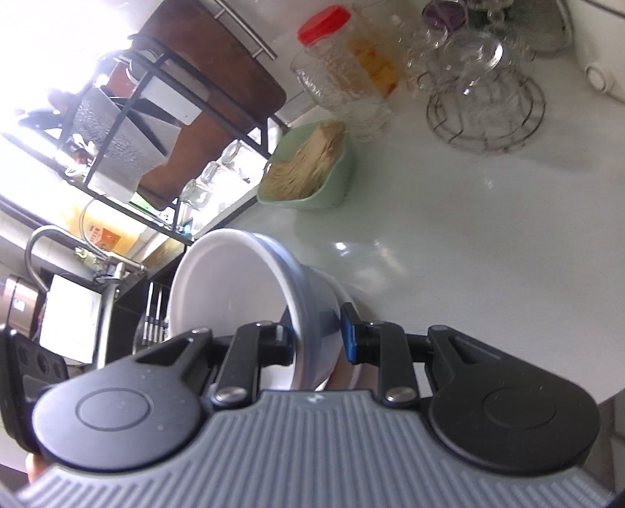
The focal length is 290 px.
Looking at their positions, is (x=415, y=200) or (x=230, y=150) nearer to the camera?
(x=415, y=200)

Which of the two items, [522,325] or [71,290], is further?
[71,290]

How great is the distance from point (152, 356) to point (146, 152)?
1.434 ft

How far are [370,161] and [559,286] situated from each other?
285mm

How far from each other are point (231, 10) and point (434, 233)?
0.437 metres

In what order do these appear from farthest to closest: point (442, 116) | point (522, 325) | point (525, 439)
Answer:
point (442, 116), point (522, 325), point (525, 439)

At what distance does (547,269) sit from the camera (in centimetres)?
19.7

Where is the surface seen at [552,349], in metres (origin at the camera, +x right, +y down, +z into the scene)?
(0.198, 0.090, 0.168)

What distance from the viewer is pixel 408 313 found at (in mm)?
269

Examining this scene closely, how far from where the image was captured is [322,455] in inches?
1.56

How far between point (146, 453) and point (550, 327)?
272 millimetres

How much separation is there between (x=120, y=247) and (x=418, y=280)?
3.028ft

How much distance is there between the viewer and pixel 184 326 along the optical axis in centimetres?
16.5

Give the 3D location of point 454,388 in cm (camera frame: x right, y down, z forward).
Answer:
(3.1, 3.3, 5.4)

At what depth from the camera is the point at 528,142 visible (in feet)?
0.805

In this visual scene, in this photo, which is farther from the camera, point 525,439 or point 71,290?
point 71,290

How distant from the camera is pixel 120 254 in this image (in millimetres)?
826

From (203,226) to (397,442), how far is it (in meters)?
0.598

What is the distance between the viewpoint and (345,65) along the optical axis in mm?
330

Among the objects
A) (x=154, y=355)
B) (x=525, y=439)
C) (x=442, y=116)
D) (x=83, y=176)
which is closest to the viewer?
(x=525, y=439)

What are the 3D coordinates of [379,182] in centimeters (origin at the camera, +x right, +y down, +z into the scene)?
(8.1, -7.6, 35.8)

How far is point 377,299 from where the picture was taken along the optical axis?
0.295 m

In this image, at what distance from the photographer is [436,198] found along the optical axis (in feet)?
0.977
